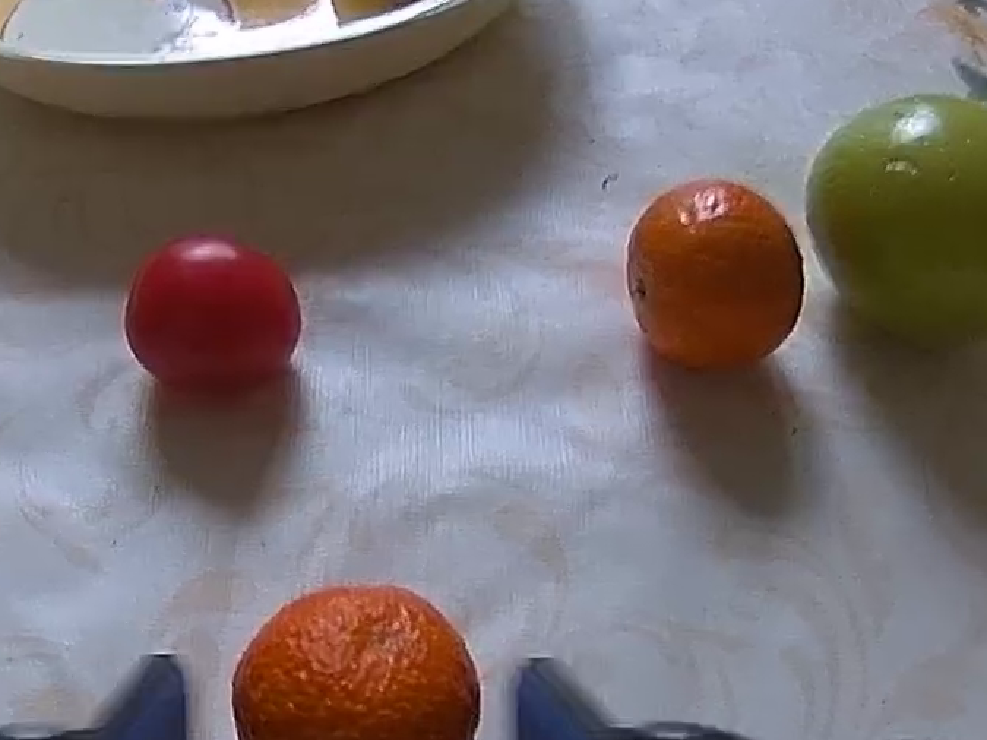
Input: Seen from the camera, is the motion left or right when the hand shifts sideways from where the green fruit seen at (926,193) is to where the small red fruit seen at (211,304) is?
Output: left
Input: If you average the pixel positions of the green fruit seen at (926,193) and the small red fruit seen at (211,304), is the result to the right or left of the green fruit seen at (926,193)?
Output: left
